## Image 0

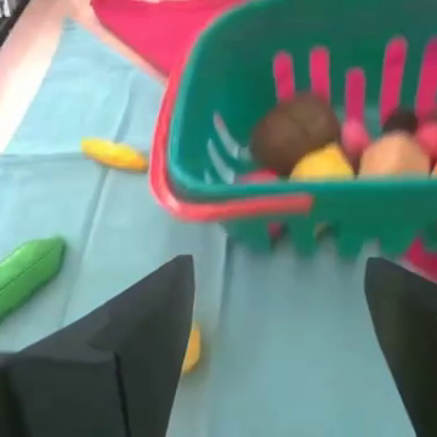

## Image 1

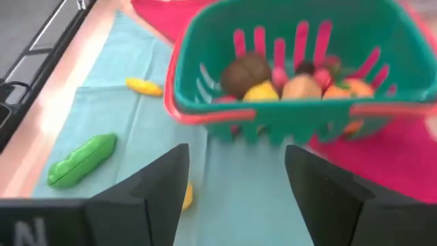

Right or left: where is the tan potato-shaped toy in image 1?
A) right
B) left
A

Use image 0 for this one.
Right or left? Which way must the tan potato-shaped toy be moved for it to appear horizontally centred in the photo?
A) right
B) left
B

